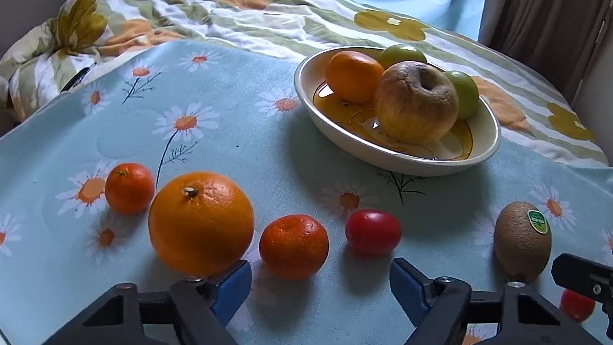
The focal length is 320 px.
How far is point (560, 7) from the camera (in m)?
0.902
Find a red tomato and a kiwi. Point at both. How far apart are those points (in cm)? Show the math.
Red tomato: at (373, 231), depth ≈ 18.6 cm
Kiwi: at (522, 241), depth ≈ 18.5 cm
Difference in the image plane ≈ 10.7 cm
Depth difference = 18.6 - 18.5 = 0.1 cm
Straight-line distance = sqrt(difference in the image plane^2 + depth difference^2) = sqrt(10.7^2 + 0.1^2) = 10.7 cm
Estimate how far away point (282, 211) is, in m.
0.213
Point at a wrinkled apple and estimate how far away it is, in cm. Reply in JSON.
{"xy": [417, 101], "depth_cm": 22.4}
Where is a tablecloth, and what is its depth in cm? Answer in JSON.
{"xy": [224, 135], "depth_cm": 25.6}
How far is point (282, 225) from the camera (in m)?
0.173
